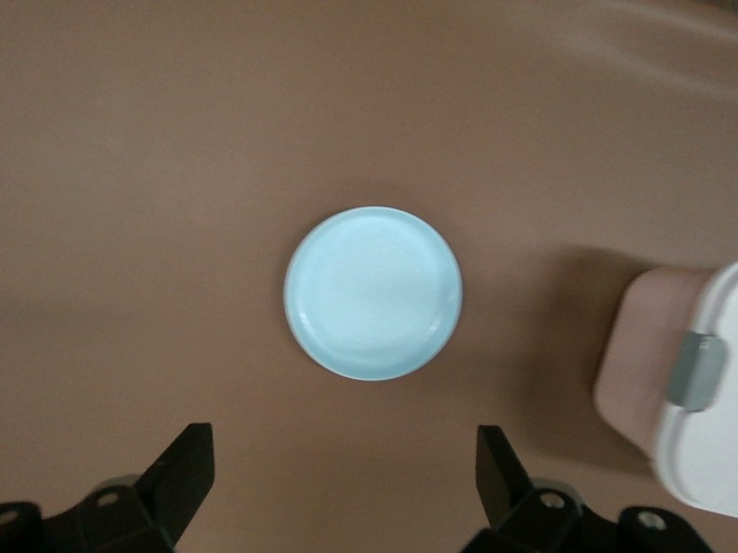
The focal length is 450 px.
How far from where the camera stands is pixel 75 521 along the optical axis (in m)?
0.100

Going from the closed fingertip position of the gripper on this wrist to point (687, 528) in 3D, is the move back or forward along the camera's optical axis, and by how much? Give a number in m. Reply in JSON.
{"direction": "back", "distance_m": 0.069}

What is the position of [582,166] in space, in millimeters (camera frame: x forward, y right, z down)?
(504, 238, -131)

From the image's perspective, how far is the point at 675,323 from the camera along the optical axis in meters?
0.413

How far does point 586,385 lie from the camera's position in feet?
1.748

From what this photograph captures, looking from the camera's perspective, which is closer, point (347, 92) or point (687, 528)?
point (687, 528)

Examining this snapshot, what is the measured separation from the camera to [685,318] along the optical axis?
1.314ft

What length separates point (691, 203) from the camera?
523 mm

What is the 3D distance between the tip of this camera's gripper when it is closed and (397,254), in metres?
0.336

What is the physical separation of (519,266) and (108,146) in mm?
452

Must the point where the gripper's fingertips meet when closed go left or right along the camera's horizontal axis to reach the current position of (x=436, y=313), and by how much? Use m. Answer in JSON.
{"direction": "right", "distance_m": 0.081}

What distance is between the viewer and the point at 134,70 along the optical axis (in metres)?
0.440

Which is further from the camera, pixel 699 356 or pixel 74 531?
pixel 699 356

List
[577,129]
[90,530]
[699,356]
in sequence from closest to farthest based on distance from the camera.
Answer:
[90,530], [699,356], [577,129]

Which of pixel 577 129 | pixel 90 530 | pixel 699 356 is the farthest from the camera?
pixel 577 129

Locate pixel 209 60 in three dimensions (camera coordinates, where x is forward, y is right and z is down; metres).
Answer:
(0.447, -0.165, -0.223)

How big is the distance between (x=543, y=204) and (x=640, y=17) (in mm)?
232

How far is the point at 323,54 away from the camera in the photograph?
459 mm

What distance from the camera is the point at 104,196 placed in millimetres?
449

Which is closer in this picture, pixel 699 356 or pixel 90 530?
pixel 90 530

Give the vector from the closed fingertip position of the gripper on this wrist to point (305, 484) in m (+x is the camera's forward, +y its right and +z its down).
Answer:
(0.342, -0.067, 0.169)

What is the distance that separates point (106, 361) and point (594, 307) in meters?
0.546

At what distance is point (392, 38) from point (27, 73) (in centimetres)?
36.1

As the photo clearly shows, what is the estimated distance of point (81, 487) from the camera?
0.478 metres

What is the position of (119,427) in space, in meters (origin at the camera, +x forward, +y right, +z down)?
(0.476, -0.272, 0.157)

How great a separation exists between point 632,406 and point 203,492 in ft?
1.452

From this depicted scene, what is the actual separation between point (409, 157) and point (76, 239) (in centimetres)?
35.4
